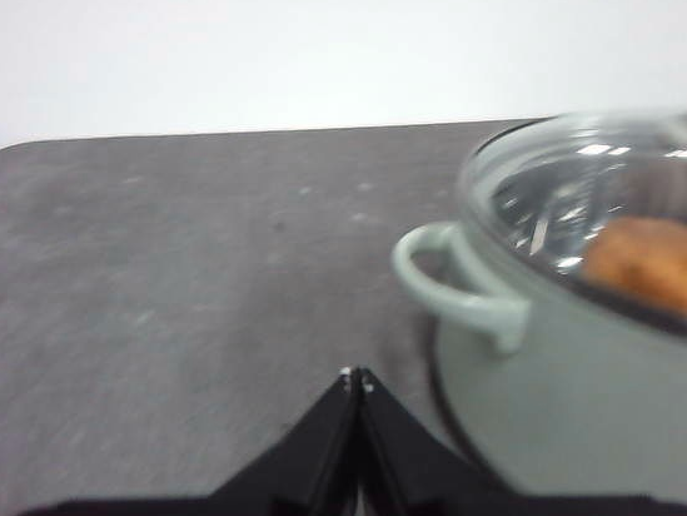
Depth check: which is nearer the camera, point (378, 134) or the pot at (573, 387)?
The pot at (573, 387) is nearer the lens.
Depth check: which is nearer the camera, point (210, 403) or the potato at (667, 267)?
The potato at (667, 267) is nearer the lens.
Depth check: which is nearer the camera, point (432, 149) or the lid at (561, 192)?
The lid at (561, 192) is nearer the lens.
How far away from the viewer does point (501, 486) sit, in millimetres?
I'd estimate 274 mm.
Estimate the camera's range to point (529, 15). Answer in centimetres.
Point (529, 15) sits about 70.8 cm away.
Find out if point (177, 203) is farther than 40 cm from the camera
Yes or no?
Yes
